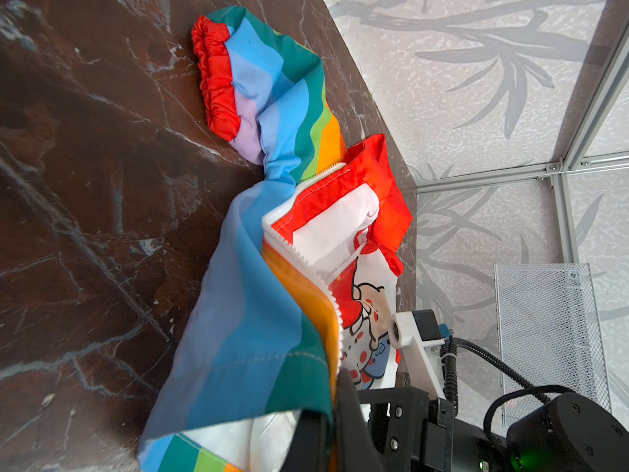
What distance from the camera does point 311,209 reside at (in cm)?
28.0

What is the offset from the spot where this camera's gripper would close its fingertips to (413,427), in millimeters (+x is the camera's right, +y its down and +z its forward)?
(74, 89, 110)

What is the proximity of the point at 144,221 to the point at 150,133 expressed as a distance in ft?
0.170

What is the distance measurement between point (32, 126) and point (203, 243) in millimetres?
100

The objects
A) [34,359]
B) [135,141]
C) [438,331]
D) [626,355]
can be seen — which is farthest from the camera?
[626,355]

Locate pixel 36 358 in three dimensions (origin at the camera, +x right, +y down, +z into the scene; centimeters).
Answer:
(-12.6, 5.2, 12.6)

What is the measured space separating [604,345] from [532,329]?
144mm

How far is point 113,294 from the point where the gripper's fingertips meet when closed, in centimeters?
12.9

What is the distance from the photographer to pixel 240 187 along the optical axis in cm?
22.8

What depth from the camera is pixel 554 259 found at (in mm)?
667

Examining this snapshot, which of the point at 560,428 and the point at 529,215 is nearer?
the point at 560,428

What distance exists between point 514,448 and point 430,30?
1.717ft

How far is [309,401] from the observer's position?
77mm

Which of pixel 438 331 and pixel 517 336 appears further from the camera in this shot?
pixel 517 336

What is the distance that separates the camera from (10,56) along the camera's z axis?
0.404ft

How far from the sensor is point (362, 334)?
1.036 feet

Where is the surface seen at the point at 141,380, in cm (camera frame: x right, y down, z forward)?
(-10.2, 8.0, 16.1)

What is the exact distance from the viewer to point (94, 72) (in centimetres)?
14.8

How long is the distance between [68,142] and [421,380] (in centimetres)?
30.2

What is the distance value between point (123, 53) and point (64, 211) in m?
0.093

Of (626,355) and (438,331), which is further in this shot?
(626,355)

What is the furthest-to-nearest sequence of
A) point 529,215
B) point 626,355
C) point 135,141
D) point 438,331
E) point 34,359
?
1. point 529,215
2. point 626,355
3. point 438,331
4. point 135,141
5. point 34,359

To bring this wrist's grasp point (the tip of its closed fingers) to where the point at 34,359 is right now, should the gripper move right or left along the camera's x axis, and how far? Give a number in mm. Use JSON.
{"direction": "left", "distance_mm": 129}

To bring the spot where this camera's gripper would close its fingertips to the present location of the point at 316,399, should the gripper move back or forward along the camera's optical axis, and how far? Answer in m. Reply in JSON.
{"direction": "back", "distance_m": 0.017}

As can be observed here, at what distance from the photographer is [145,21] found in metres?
0.170

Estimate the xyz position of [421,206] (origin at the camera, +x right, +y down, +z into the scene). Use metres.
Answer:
(0.368, -0.095, 0.891)

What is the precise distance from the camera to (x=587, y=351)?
0.571 m
